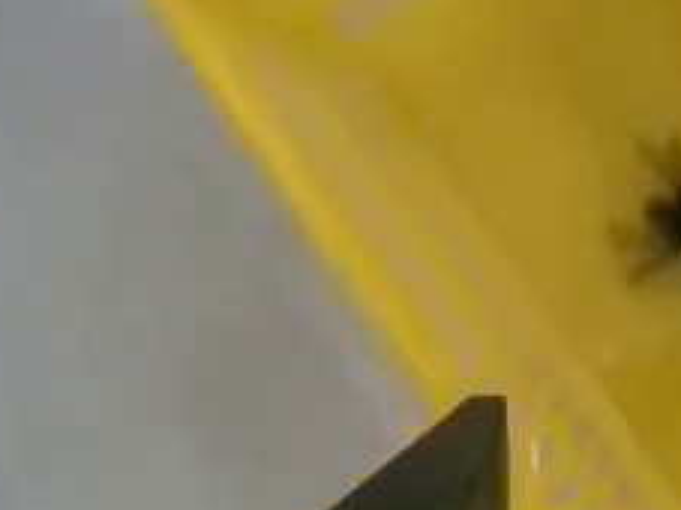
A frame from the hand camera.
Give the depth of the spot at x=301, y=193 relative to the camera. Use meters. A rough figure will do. 0.17 meters
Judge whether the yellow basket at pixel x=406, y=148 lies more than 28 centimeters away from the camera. no
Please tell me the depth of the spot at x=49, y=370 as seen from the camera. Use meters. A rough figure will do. 0.26 meters
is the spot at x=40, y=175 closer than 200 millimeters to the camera no
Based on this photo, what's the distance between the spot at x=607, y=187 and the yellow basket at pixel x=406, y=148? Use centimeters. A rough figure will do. 4 centimeters
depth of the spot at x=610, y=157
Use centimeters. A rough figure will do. 20 centimeters
